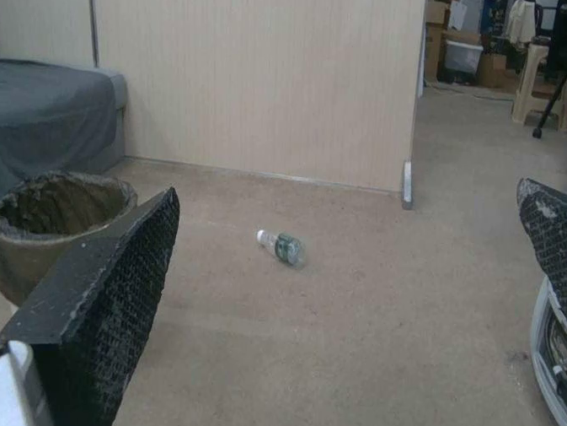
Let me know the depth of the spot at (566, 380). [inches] The camera is 26.6 in from the spot at (566, 380).
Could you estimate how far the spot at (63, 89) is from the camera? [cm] The spot at (63, 89) sits about 134.3 cm away.
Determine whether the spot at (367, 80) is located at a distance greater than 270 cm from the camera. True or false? false
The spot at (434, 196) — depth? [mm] Depth: 1604 mm.
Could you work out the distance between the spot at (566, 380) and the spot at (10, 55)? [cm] Just about 202.0 cm.
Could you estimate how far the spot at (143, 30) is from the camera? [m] 1.602 m from the camera.
